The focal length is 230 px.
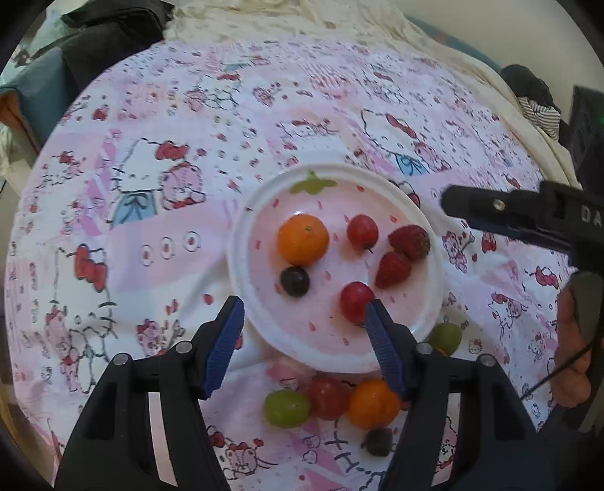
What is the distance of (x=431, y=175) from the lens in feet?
0.863

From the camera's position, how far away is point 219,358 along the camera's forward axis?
7.8 centimetres

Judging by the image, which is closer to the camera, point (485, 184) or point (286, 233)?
point (286, 233)

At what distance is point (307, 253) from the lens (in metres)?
0.181

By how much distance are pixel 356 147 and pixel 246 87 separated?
0.213 metres

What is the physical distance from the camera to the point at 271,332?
149 mm

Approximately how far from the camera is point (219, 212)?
0.622 ft

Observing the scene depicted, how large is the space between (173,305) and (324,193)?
177 millimetres

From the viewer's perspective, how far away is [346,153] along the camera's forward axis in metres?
0.256

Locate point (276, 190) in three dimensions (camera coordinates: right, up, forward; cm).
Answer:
(-2.5, 4.9, 21.3)

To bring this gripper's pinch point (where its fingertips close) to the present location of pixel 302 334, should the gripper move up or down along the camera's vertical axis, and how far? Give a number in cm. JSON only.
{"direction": "down", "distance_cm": 3.5}

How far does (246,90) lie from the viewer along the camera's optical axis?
0.994 feet

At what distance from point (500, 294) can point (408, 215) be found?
0.158 m

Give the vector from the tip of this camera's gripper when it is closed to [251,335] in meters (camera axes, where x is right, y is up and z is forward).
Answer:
(-0.037, -0.032, 0.024)

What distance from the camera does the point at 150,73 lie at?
0.278 metres

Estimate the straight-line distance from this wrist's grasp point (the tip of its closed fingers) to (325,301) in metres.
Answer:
0.066

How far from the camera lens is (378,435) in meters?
0.120

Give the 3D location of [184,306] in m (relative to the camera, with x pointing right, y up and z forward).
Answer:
(-0.093, -0.049, 0.159)

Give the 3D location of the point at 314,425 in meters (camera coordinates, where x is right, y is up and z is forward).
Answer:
(0.008, -0.139, 0.137)

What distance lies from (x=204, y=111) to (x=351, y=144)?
0.665 ft

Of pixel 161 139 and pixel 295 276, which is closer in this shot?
pixel 295 276

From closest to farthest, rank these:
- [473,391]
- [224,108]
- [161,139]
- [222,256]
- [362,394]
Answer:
[473,391] < [362,394] < [222,256] < [161,139] < [224,108]

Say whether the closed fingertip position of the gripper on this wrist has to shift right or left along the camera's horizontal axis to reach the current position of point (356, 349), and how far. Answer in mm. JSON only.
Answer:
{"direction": "right", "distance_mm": 41}

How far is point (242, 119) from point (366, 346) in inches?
11.50

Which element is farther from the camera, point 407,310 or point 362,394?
point 407,310

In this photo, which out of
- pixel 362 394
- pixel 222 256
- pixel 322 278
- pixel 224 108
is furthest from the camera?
pixel 224 108

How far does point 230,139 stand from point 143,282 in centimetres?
18.1
